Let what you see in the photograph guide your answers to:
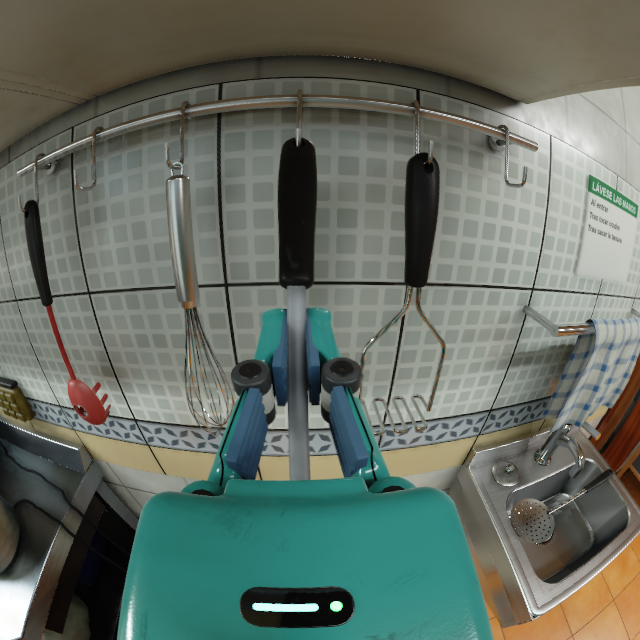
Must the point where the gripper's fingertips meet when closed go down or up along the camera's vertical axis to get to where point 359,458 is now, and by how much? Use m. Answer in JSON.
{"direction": "down", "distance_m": 0.027}

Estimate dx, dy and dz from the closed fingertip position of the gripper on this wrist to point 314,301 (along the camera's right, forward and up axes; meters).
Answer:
(0.005, 0.170, 0.032)

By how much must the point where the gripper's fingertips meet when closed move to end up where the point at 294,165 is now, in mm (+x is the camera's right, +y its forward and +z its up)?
(-5, 24, 109)

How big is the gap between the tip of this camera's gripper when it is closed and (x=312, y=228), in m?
0.063

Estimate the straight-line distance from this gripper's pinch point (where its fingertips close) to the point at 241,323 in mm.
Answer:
193

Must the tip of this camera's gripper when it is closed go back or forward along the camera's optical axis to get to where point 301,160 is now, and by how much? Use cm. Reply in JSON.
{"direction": "forward", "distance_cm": 2.6}

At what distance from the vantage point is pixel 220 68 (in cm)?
19.1

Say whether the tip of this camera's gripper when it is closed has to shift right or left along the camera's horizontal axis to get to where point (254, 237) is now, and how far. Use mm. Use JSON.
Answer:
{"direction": "left", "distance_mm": 55}

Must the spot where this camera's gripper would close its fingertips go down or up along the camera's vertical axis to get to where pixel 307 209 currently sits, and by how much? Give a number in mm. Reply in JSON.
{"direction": "up", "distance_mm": 73}

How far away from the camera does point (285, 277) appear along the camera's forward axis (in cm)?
13.4

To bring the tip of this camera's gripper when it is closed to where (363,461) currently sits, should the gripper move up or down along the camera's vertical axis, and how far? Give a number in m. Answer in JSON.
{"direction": "down", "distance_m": 0.028}

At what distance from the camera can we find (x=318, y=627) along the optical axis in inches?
1.00

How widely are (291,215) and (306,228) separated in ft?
0.038

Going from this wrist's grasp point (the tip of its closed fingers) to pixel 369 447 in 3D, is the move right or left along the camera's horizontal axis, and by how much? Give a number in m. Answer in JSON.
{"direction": "right", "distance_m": 0.025}

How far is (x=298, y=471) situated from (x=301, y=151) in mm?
187

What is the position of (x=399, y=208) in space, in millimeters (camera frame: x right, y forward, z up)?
(82, 267, 115)

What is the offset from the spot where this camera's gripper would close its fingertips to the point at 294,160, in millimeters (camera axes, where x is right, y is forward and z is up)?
(-5, 25, 114)

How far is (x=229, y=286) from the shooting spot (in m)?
0.293

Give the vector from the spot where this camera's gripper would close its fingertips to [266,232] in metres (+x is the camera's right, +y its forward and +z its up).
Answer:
(-0.043, 0.135, 0.100)
